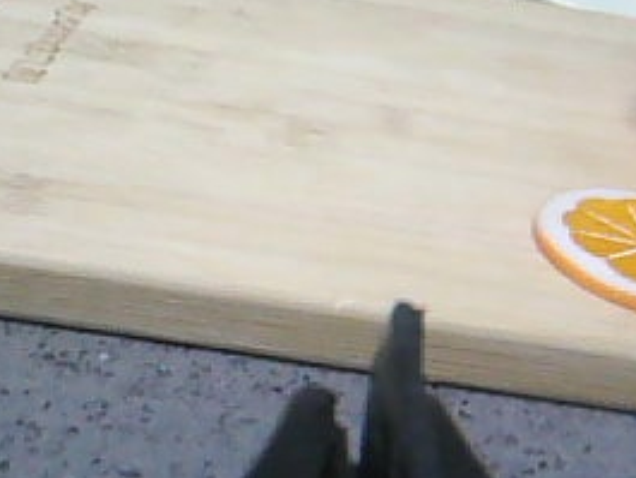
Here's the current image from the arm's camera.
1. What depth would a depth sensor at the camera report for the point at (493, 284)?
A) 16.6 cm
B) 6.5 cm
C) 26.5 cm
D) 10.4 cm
C
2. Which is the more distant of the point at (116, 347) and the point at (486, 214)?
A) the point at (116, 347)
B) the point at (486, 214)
B
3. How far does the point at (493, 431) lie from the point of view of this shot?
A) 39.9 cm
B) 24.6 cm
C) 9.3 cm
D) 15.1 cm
B
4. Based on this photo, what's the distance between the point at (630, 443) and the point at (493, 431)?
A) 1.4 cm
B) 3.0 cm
B
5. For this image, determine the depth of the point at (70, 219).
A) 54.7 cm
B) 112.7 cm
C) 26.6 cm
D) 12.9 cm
C
